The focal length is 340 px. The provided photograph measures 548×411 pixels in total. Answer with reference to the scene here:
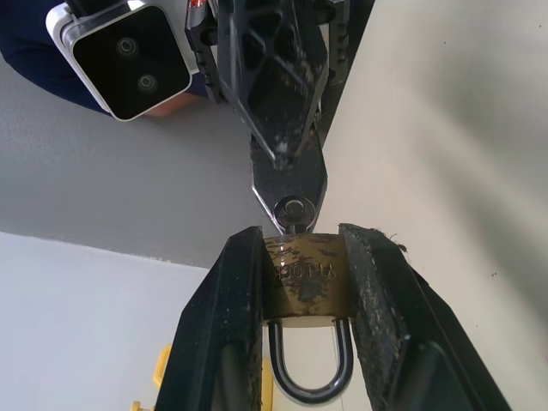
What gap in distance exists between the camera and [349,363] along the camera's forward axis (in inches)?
3.40

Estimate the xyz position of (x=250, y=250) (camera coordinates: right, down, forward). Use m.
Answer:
(-0.005, 0.011, 0.079)

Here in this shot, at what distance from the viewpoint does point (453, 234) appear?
0.672ft

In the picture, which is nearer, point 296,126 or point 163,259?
point 296,126

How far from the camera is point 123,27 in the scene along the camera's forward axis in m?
0.137

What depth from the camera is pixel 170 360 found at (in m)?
0.059

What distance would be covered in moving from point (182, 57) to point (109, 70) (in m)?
0.032

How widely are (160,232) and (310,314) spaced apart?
809 millimetres

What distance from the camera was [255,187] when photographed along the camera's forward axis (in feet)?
0.378

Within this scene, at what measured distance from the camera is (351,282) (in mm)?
84

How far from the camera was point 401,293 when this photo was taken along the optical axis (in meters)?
0.064

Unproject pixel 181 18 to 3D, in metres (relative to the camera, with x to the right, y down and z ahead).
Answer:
(-0.039, -0.080, 0.143)

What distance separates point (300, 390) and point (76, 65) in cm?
14.6

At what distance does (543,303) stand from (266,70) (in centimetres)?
14.5

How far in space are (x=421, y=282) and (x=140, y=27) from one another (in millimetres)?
144

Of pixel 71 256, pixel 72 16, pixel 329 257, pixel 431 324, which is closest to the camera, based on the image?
pixel 431 324

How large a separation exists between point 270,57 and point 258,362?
0.206 feet

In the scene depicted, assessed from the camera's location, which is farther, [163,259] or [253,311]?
[163,259]

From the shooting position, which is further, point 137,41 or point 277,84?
point 137,41

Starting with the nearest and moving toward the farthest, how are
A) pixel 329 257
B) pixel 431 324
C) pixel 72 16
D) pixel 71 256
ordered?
pixel 431 324 → pixel 329 257 → pixel 72 16 → pixel 71 256

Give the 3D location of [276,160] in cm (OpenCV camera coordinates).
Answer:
(0.1, -1.2, 8.8)

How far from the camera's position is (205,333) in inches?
2.37

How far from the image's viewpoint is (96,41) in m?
0.135
